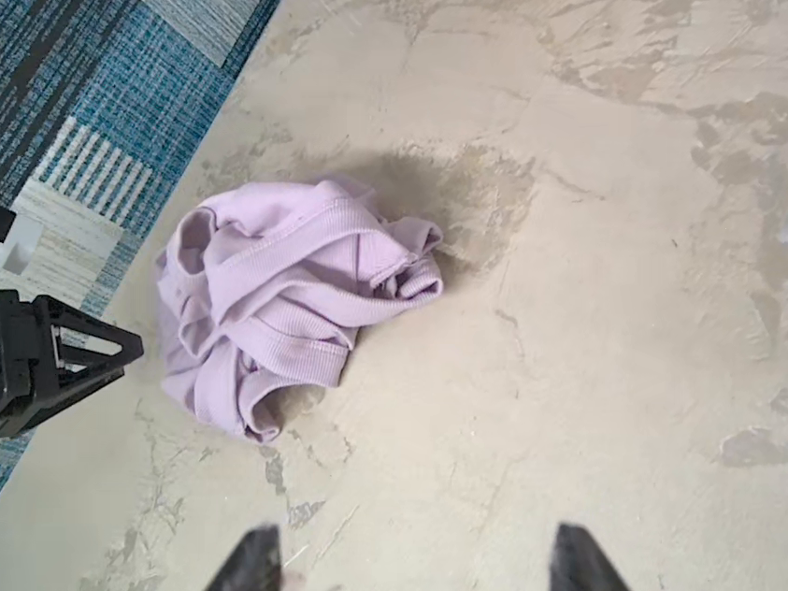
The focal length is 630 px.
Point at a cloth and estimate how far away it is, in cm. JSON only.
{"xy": [285, 266], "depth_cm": 36.8}
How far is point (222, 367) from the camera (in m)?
0.401
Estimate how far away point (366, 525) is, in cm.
34.0
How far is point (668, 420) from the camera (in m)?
0.276
